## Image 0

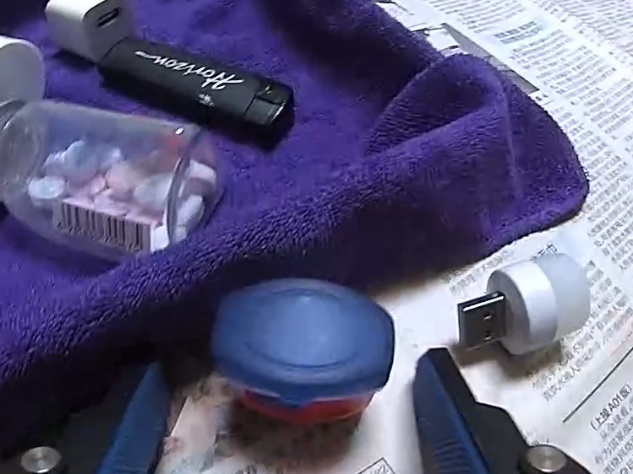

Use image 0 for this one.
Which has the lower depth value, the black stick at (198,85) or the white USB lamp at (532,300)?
the white USB lamp
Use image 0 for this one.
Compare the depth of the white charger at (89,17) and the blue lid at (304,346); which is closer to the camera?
the blue lid
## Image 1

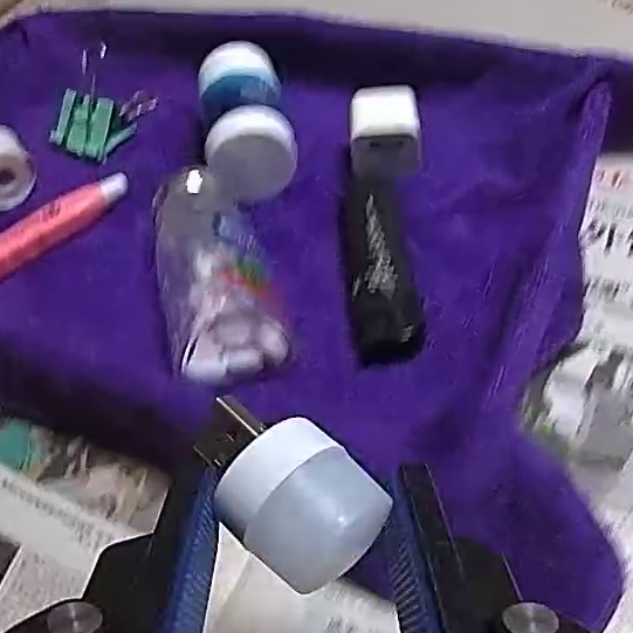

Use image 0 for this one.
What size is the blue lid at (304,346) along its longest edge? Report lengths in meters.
0.035 m
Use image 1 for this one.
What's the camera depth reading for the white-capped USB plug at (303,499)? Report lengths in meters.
0.109 m
